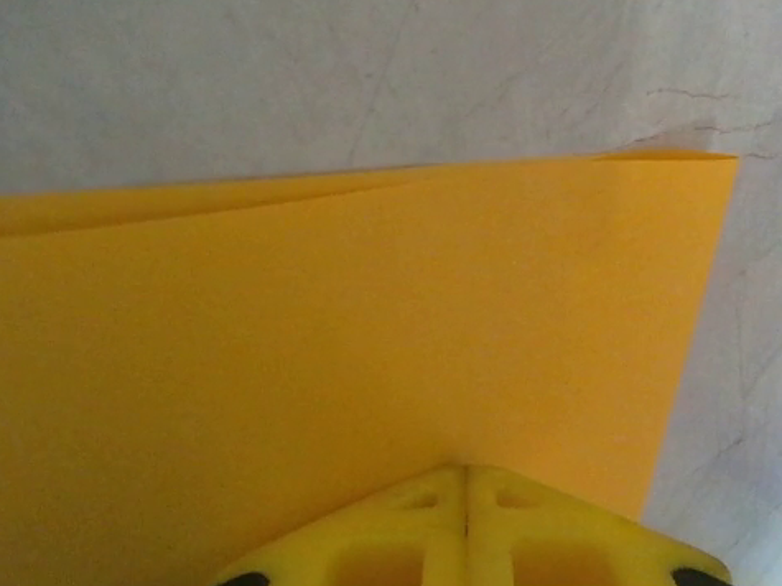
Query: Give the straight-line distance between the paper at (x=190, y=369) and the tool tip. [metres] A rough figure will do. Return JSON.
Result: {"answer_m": 0.05}
